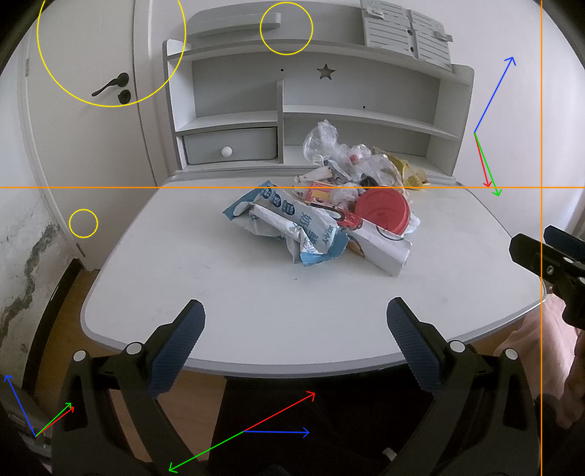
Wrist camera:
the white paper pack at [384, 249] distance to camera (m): 0.259
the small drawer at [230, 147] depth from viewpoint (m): 0.487
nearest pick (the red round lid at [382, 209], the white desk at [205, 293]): white desk
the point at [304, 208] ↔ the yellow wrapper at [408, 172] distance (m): 0.275
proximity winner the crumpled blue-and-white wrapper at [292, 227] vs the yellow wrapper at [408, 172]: crumpled blue-and-white wrapper
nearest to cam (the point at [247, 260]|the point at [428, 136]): point at [247, 260]
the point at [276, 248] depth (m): 0.297
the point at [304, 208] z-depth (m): 0.269
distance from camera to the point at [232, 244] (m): 0.301
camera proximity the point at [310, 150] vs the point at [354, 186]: point at [354, 186]
